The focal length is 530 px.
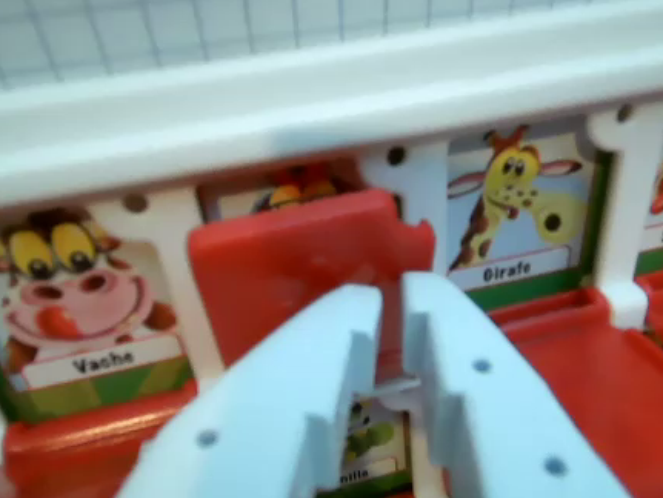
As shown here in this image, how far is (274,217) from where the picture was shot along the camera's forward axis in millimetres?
64

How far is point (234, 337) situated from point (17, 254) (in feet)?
0.09

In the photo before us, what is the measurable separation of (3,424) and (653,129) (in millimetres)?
95

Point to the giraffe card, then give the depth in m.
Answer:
(513, 209), 0.079 m

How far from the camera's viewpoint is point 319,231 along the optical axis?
65 mm

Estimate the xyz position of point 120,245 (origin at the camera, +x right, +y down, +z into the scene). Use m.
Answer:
(-0.027, -0.001, 0.069)

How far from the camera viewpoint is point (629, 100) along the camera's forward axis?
0.219ft

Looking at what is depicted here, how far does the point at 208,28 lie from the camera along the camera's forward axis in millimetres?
55

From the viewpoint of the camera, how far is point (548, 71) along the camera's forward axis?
6.1cm

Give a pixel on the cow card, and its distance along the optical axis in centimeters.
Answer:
(74,294), 7.1 centimeters

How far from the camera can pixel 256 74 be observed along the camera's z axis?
0.06 meters

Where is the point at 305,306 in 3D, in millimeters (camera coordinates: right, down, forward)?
(-4, 8, 72)

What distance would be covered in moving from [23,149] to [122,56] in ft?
0.04

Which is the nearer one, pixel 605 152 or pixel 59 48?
pixel 59 48

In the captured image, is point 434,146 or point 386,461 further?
point 386,461

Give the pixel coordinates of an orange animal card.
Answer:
[289, 186]

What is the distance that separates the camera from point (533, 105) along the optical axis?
0.06 m

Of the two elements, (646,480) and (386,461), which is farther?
(386,461)

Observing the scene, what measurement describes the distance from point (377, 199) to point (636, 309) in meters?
0.05

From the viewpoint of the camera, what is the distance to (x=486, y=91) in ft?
0.20
